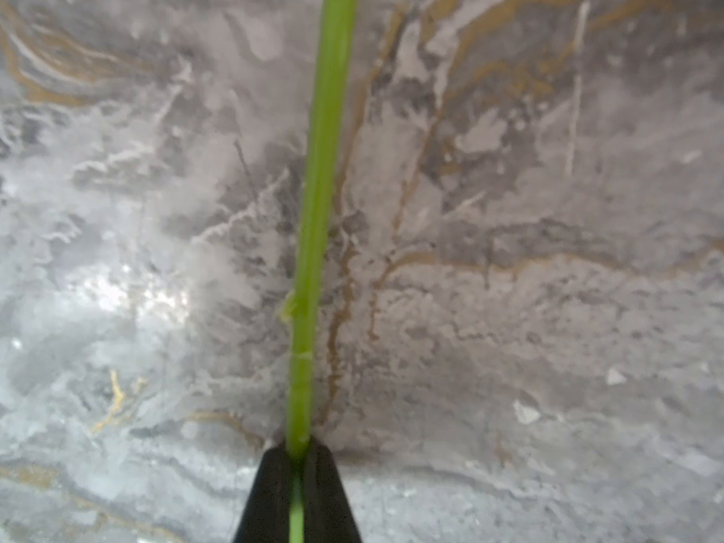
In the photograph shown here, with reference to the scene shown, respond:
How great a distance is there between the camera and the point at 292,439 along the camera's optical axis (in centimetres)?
9.1

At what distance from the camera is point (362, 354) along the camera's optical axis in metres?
0.089

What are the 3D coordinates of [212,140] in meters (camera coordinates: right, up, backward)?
(-0.027, 0.022, -0.067)

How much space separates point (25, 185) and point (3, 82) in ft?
0.056

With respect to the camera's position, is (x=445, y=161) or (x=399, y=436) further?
(x=399, y=436)

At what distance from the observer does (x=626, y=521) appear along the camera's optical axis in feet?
0.385

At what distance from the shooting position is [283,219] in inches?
2.93

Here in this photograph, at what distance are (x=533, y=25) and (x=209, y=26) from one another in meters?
0.053

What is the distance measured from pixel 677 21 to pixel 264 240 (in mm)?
77

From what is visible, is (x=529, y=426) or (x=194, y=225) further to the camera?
(x=529, y=426)

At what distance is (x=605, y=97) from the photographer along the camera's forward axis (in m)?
0.074

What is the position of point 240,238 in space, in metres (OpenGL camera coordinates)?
(-0.024, 0.006, -0.075)

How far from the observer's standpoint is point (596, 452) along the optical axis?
0.351 ft

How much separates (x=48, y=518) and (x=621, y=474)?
0.475 ft

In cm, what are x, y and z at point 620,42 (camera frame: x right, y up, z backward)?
(4.2, 3.5, -7.0)

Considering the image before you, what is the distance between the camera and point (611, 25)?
2.72 inches

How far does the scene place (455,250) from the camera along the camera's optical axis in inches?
3.21

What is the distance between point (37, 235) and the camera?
69mm

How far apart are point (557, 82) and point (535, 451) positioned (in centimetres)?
7.7

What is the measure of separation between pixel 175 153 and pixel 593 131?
0.244ft
